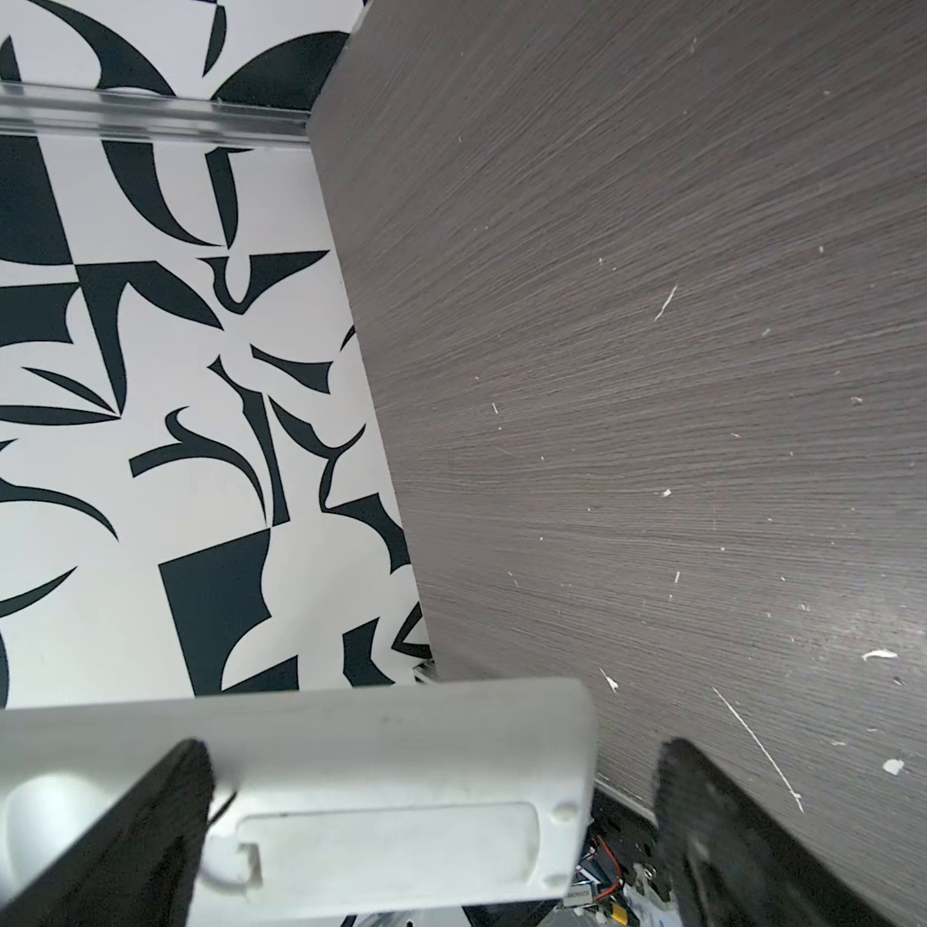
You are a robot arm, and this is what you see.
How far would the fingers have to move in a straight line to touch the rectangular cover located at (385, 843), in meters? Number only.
0.023
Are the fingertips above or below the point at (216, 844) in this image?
above
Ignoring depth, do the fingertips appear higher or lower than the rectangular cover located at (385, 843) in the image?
higher
